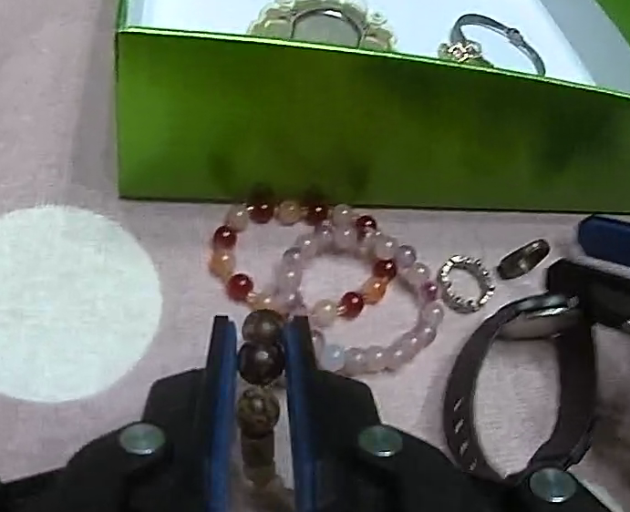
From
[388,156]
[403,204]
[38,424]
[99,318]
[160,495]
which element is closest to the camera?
[160,495]

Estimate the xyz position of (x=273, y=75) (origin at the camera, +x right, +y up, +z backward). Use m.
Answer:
(-0.011, 0.049, -0.146)

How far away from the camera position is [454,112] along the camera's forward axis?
0.17m

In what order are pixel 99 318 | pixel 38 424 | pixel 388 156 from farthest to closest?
1. pixel 388 156
2. pixel 99 318
3. pixel 38 424

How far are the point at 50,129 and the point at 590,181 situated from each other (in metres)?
0.22

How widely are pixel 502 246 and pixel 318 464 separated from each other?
0.537ft

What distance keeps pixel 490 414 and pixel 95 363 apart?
0.421ft

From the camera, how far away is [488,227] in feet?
0.73

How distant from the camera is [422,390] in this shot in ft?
0.59

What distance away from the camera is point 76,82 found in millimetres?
206

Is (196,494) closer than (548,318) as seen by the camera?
Yes

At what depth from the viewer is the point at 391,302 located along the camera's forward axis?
19.3 cm

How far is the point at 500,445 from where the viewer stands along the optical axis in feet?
0.57

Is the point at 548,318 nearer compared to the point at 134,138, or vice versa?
the point at 134,138

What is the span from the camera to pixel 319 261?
0.19 m

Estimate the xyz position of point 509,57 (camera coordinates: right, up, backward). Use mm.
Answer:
(114, 110, -294)

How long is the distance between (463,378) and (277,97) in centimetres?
10.6

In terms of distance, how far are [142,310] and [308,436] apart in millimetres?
97

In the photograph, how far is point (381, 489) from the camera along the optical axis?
0.248 feet

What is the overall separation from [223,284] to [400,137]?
0.244 ft

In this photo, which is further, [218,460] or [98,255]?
[98,255]

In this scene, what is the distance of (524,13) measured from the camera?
33.1cm

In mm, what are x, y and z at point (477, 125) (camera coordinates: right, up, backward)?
(54, 42, -176)
